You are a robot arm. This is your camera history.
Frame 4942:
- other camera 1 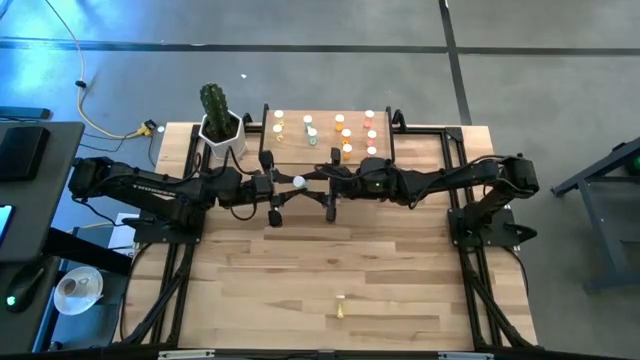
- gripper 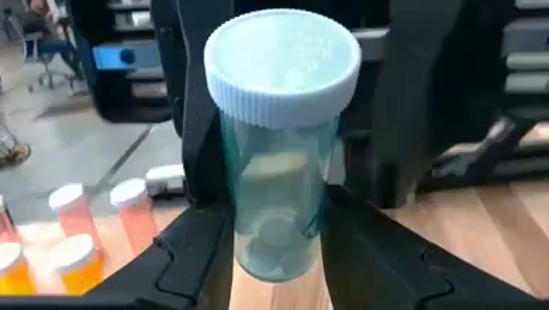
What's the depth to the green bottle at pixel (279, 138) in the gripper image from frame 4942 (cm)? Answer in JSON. {"result_cm": 8.0}
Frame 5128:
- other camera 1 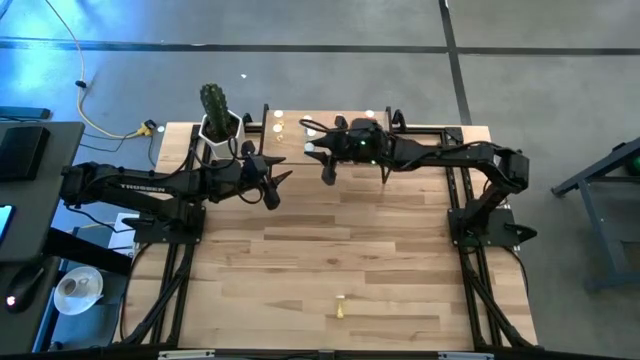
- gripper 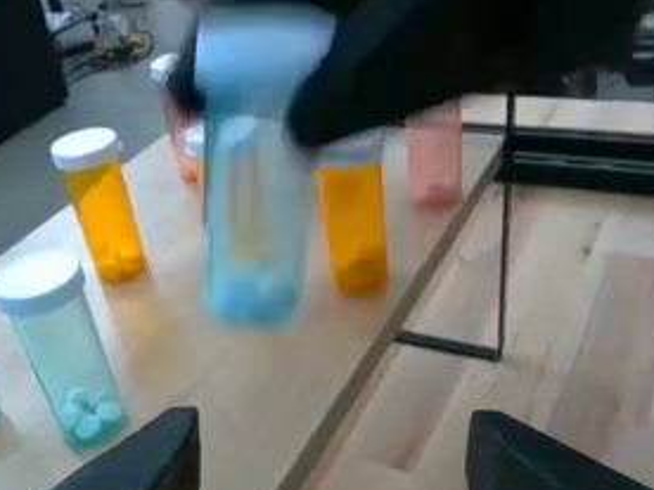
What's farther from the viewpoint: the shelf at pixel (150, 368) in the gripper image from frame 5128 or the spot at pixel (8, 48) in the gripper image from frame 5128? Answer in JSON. {"result": "spot at pixel (8, 48) in the gripper image from frame 5128"}
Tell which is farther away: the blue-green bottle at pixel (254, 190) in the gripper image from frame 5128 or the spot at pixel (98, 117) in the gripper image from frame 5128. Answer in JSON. {"result": "spot at pixel (98, 117) in the gripper image from frame 5128"}
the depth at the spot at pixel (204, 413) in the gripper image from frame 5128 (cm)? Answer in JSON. {"result_cm": 24.9}
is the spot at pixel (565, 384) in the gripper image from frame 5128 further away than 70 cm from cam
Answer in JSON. {"result": false}
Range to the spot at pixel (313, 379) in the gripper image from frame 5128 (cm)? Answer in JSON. {"result_cm": 25.8}
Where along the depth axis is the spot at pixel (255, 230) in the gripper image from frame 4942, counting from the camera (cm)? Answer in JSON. {"result_cm": 10.2}
